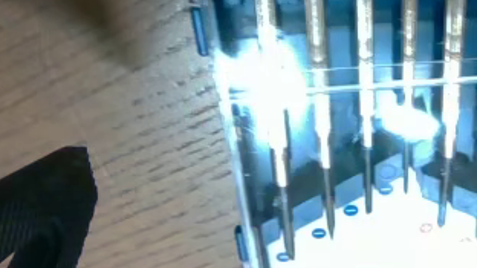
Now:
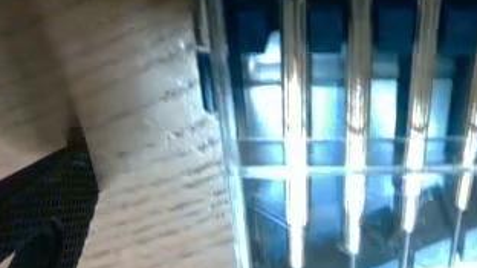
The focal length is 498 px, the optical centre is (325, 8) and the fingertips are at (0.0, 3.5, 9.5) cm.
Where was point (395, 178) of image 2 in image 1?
[349, 103]
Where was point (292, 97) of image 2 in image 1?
[266, 38]
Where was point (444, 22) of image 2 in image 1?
out of view
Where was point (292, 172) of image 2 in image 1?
[270, 97]
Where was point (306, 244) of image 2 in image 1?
[287, 164]
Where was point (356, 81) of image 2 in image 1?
[314, 24]
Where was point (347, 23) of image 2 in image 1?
out of view
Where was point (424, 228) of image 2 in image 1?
[381, 146]
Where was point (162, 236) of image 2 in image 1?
[172, 173]
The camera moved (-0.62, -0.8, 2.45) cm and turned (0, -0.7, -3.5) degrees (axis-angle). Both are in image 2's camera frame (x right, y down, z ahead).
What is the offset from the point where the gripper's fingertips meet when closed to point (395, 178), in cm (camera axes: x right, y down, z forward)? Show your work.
Same point in image 1: (349, 103)
Lens distortion: small
Without the rotation = (349, 103) rotated by (0, 0.7, 3.5) degrees = (349, 105)
Disparity in y = 105 − 178 = -73 px
Pixels from centre = 105 − 8 = 97 px
Depth = (focal length × move down − pixels from centre × move ahead) ÷ disparity = (498 × (-0.8) − 97 × 2.45) ÷ (-73) = (-398.4 − 237.65) ÷ (-73) = -636.05 ÷ (-73) = 8.7 cm
Right of the camera = (x − centre x) × depth ÷ focal length = (395 − 325) × 8.7 ÷ 498 = 1.2 cm
Down from the camera = (y − centre y) × depth ÷ focal length = (178 − 8) × 8.7 ÷ 498 = 3.0 cm
Offset = (right, down, depth) − fingertips = (1.2, 3.0, 8.7) − (0.0, 3.5, 9.5) = (1.2, -0.5, -0.8) cm
Between the fingers? yes
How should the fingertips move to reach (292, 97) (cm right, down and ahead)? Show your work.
Same point in image 1: (266, 38)
Lens distortion: small
Without the rotation = (266, 38) rotated by (0, 0.7, 3.5) degrees = (270, 34)
Disparity in y = 34 − 97 = -63 px
Pixels from centre = 34 − 8 = 26 px
Depth = (focal length × move down − pixels from centre × move ahead) ÷ disparity = (498 × (-0.8) − 26 × 2.45) ÷ (-63) = (-398.4 − 63.7) ÷ (-63) = -462.1 ÷ (-63) = 7.3 cm
Right of the camera = (x − centre x) × depth ÷ focal length = (292 − 325) × 7.3 ÷ 498 = -0.5 cm
Down from the camera = (y − centre y) × depth ÷ focal length = (97 − 8) × 7.3 ÷ 498 = 1.3 cm
Offset = (right, down, depth) − fingertips = (-0.5, 1.3, 7.3) − (0.0, 3.5, 9.5) = (-0.5, -2.2, -2.2) cm
Between the fingers? no
